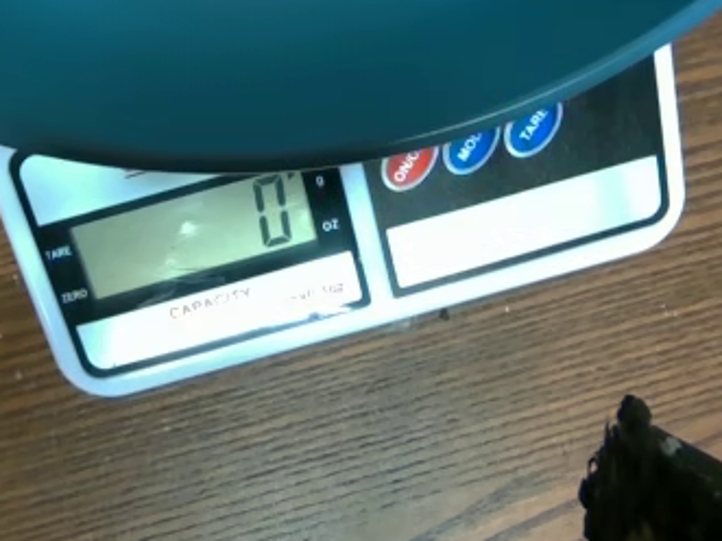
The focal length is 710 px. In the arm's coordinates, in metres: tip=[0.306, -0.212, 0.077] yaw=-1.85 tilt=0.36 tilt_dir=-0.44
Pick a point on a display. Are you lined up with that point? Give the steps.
Display: at (241, 221)
Where the gripper would land: (253, 321)
Error right in the picture ~ -0.003 m
Error up in the picture ~ 0.024 m
Picture right, in the arm's axes = (cos(yaw), sin(yaw)) = (cos(-1.85), sin(-1.85)) = (-0.276, -0.961)
Picture up, in the arm's axes = (-sin(yaw), cos(yaw)) = (0.961, -0.276)
Move = error right * picture right + error up * picture up = -0.003 * (-0.276, -0.961) + 0.024 * (0.961, -0.276) = (0.024, -0.004) m
Goal = tip + move = (0.306, -0.212) + (0.024, -0.004) = (0.330, -0.216) m
Length of the move = sqrt(0.024**2 + (-0.004)**2) = 0.024 m
Lined up (within 0.02 m)? 0.024 >= 0.02, so no
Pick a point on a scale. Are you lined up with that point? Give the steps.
Scale: at (197, 271)
Where the gripper would land: (253, 321)
Error right in the picture ~ -0.013 m
Error up in the picture ~ 0.012 m
Picture right, in the arm's axes = (cos(yaw), sin(yaw)) = (cos(-1.85), sin(-1.85)) = (-0.276, -0.961)
Picture up, in the arm's axes = (-sin(yaw), cos(yaw)) = (0.961, -0.276)
Move = error right * picture right + error up * picture up = -0.013 * (-0.276, -0.961) + 0.012 * (0.961, -0.276) = (0.015, 0.009) m
Goal = tip + move = (0.306, -0.212) + (0.015, 0.009) = (0.321, -0.203) m
Length of the move = sqrt(0.015**2 + 0.009**2) = 0.017 m
Lined up (within 0.02 m)? 0.017 < 0.02, so yes
